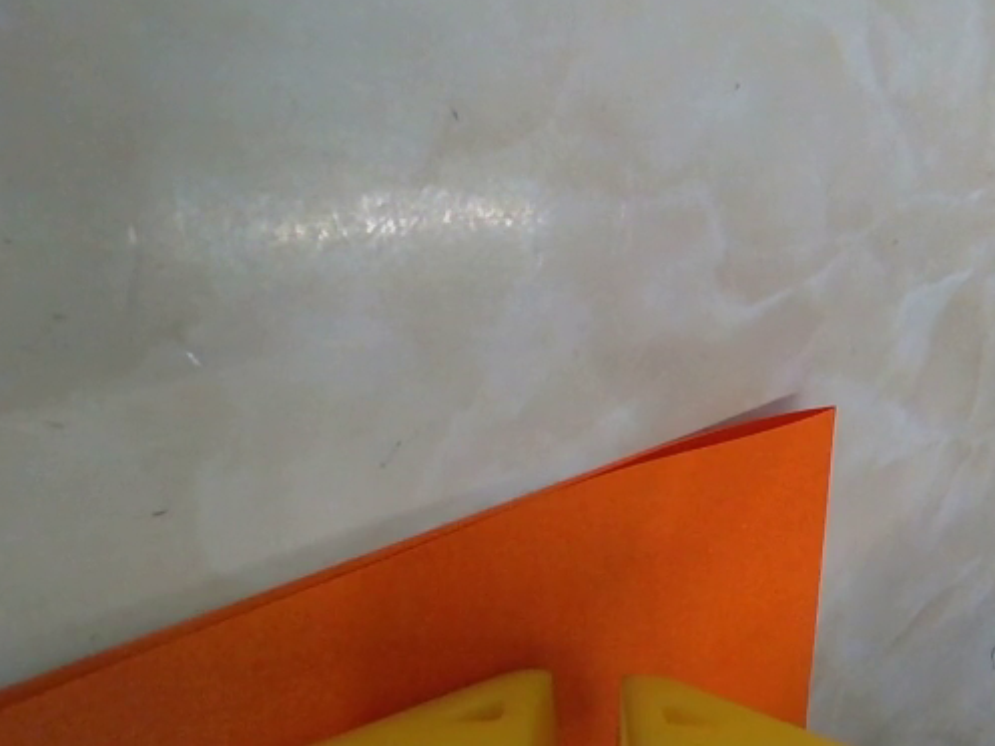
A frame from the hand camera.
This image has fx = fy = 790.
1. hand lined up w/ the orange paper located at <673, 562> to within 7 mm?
no
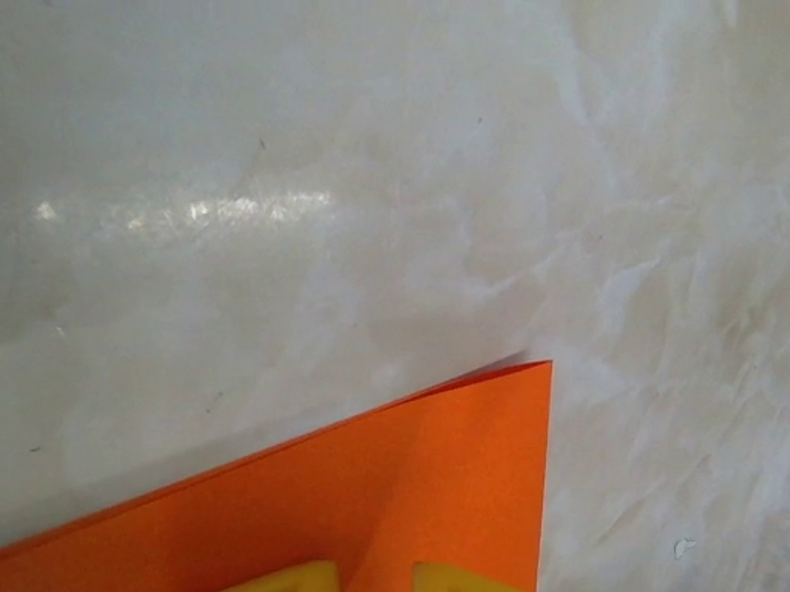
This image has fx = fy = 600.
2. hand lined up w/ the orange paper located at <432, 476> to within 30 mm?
yes
